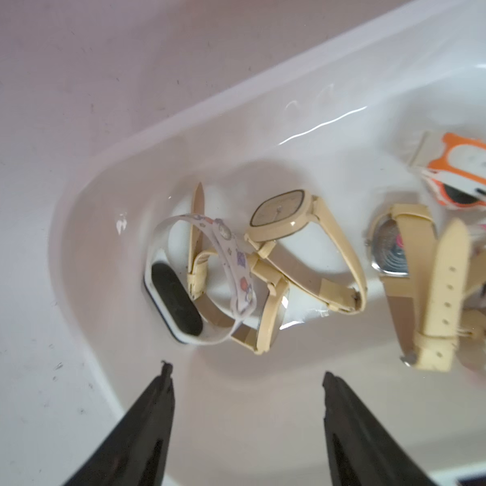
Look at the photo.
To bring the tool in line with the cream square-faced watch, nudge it right.
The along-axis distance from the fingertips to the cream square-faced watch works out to 6 cm.
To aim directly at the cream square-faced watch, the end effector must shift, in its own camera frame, up.
